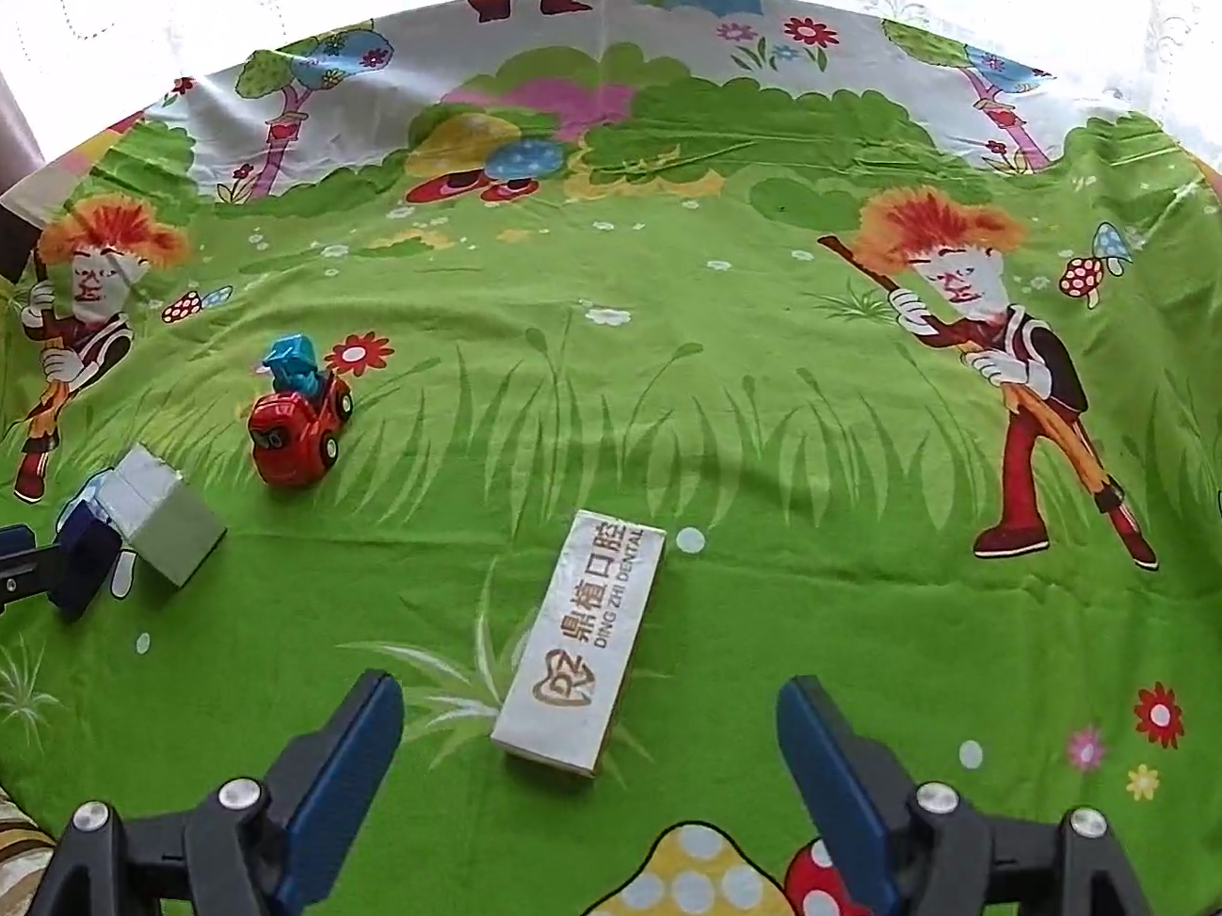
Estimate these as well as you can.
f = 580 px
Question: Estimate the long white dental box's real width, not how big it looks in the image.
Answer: That'd be about 1.2 inches.

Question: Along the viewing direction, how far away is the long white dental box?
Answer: Its depth is about 6.4 inches.

